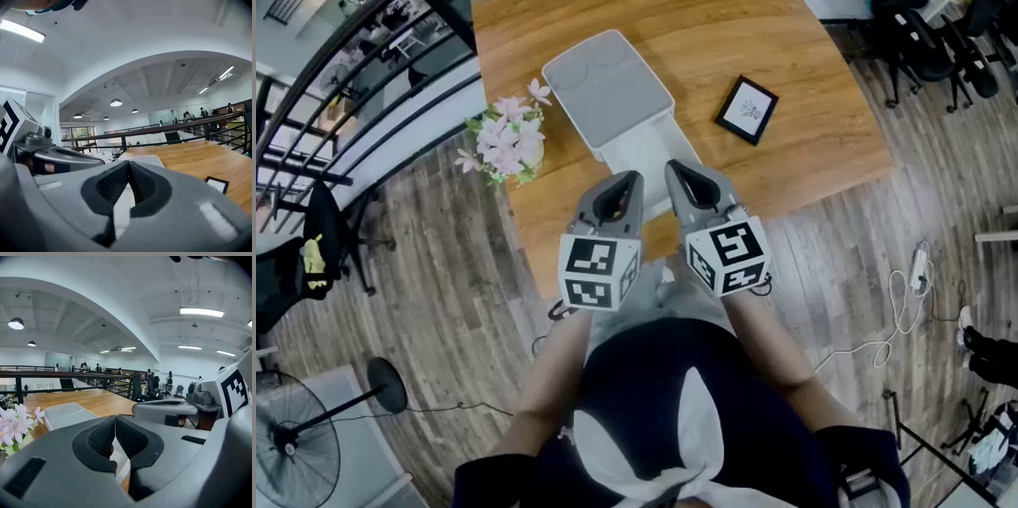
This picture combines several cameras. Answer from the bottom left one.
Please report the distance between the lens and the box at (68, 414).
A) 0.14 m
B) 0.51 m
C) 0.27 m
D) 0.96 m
C)
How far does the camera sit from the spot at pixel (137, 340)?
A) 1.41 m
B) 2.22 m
B)
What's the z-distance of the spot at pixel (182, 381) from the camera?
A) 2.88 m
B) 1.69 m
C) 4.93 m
C)
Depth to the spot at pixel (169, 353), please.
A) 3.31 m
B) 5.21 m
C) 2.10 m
B)
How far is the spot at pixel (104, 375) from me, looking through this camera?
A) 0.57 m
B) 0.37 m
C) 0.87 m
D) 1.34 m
D)
